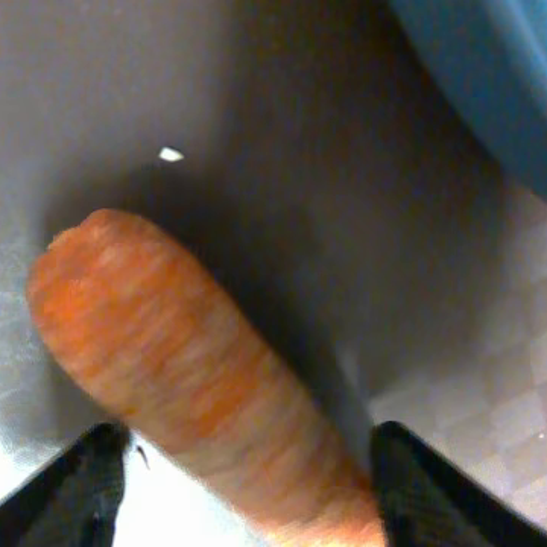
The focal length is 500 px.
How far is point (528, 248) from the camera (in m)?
0.109
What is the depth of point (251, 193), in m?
0.096
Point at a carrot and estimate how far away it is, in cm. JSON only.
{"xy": [155, 344], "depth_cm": 7.3}
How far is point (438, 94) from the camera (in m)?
0.098
